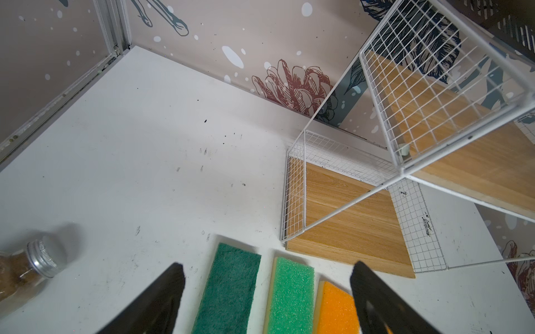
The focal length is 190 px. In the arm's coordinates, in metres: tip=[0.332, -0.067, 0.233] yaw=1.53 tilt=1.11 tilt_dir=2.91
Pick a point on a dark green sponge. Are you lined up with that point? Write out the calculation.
Dark green sponge: pixel (229, 290)
Spot straight below the gripper: (211, 291)
Offset right in the image ≈ 0.025 m
Offset up in the image ≈ 0.002 m
Image right, in the arm's axes = (cos(yaw), sin(yaw)) = (cos(1.53), sin(1.53)) = (0.041, 0.999)
Image up, in the arm's axes = (-sin(yaw), cos(yaw)) = (-0.999, 0.041)
Move = offset right × image right + offset up × image up = 0.025 × (0.041, 0.999) + 0.002 × (-0.999, 0.041) = (-0.001, 0.025) m
Goal = tip + move = (0.332, -0.067) + (-0.001, 0.025) = (0.331, -0.042) m
Distance to move = √((-0.001)² + 0.025²) = 0.025 m
Lined up (within 0.02 m)? 0.025 ≥ 0.02, so no
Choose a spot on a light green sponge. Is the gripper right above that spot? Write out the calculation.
Light green sponge: pixel (290, 298)
Spot straight below the gripper: (211, 291)
Offset right in the image ≈ 0.117 m
Offset up in the image ≈ -0.006 m
Image right, in the arm's axes = (cos(yaw), sin(yaw)) = (cos(1.53), sin(1.53)) = (0.041, 0.999)
Image up, in the arm's axes = (-sin(yaw), cos(yaw)) = (-0.999, 0.041)
Move = offset right × image right + offset up × image up = 0.117 × (0.041, 0.999) + (-0.006) × (-0.999, 0.041) = (0.011, 0.117) m
Goal = tip + move = (0.332, -0.067) + (0.011, 0.117) = (0.343, 0.050) m
Distance to move = √(0.011² + 0.117²) = 0.118 m
Lined up (within 0.02 m)? 0.118 ≥ 0.02, so no
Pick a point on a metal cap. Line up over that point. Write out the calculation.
Metal cap: pixel (47, 256)
Spot straight below the gripper: (211, 291)
Offset right in the image ≈ -0.174 m
Offset up in the image ≈ 0.028 m
Image right, in the arm's axes = (cos(yaw), sin(yaw)) = (cos(1.53), sin(1.53)) = (0.041, 0.999)
Image up, in the arm's axes = (-sin(yaw), cos(yaw)) = (-0.999, 0.041)
Move = offset right × image right + offset up × image up = -0.174 × (0.041, 0.999) + 0.028 × (-0.999, 0.041) = (-0.035, -0.173) m
Goal = tip + move = (0.332, -0.067) + (-0.035, -0.173) = (0.297, -0.240) m
Distance to move = √((-0.035)² + (-0.173)²) = 0.177 m
Lined up to begin with (within 0.02 m)? 0.177 ≥ 0.02, so no
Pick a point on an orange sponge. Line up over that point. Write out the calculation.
Orange sponge: pixel (335, 311)
Spot straight below the gripper: (211, 291)
Offset right in the image ≈ 0.196 m
Offset up in the image ≈ -0.023 m
Image right, in the arm's axes = (cos(yaw), sin(yaw)) = (cos(1.53), sin(1.53)) = (0.041, 0.999)
Image up, in the arm's axes = (-sin(yaw), cos(yaw)) = (-0.999, 0.041)
Move = offset right × image right + offset up × image up = 0.196 × (0.041, 0.999) + (-0.023) × (-0.999, 0.041) = (0.031, 0.195) m
Goal = tip + move = (0.332, -0.067) + (0.031, 0.195) = (0.363, 0.128) m
Distance to move = √(0.031² + 0.195²) = 0.197 m
Lined up to begin with (within 0.02 m)? 0.197 ≥ 0.02, so no
